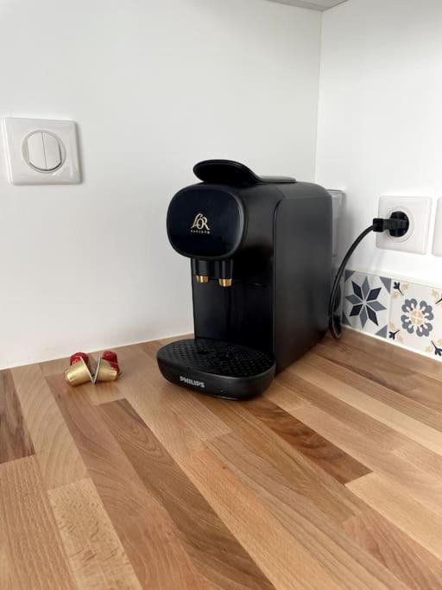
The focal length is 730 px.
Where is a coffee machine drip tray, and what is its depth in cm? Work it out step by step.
Location: (217, 367)
Edges: (157, 358), (273, 377)
Size in pixels = sqrt((273 - 157)^2 + (377 - 358)^2) = 118 px
True size ≈ 14.9 cm
Depth = focal length * true size / size in pixels = 730 * 14.9 / 118 = 92.2 cm
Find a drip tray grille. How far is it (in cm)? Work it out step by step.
Location: (217, 358)
Edges: (158, 352), (274, 364)
Size in pixels = sqrt((274 - 158)^2 + (364 - 352)^2) = 117 px
True size ≈ 15.1 cm
Depth = focal length * true size / size in pixels = 730 * 15.1 / 117 = 94.2 cm
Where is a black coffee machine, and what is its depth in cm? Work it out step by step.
Location: (249, 277)
Edges: (233, 398), (261, 177)
Size in pixels = sqrt((261 - 233)^2 + (398 - 177)^2) = 223 px
True size ≈ 28.7 cm
Depth = focal length * true size / size in pixels = 730 * 28.7 / 223 = 94.0 cm
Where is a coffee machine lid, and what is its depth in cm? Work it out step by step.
Location: (234, 174)
Edges: (193, 168), (295, 181)
Size in pixels = sqrt((295 - 193)^2 + (181 - 168)^2) = 103 px
True size ≈ 12.7 cm
Depth = focal length * true size / size in pixels = 730 * 12.7 / 103 = 90.0 cm
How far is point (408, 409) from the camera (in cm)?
89.7
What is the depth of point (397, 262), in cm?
108.2
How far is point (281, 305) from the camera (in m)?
0.956
